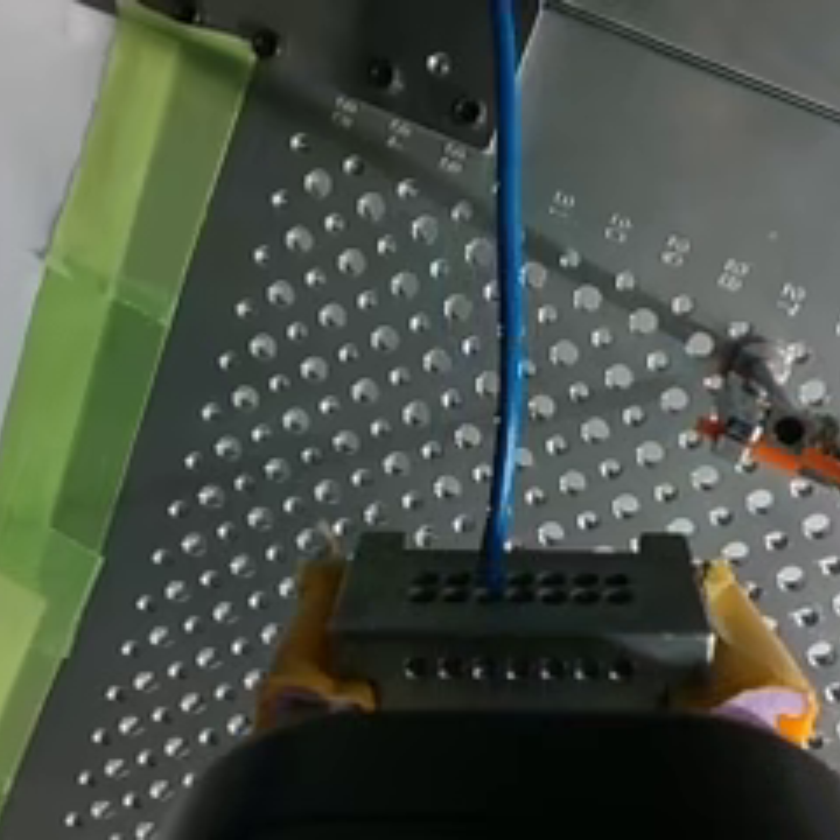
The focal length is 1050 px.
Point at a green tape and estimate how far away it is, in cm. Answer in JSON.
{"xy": [176, 68], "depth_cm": 35.9}
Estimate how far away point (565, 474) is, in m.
0.364
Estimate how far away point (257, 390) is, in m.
0.377
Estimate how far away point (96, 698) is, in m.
0.412
